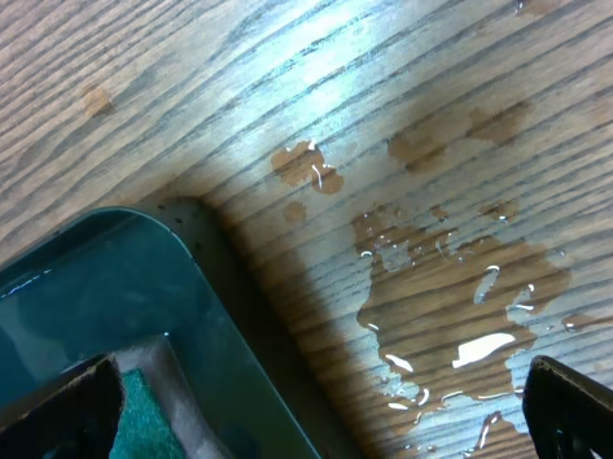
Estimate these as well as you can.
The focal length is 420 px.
How much do the fingers need to go left or right to get in line with the green sponge at [144, 414]? In cm, please. Use signs: + is left.
+7.2
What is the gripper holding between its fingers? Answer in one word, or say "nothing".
Nothing
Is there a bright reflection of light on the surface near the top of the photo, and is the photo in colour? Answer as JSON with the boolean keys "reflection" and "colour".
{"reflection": true, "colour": true}
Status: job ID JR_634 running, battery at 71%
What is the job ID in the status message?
JR_634
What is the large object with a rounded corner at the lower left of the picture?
A dark green tray
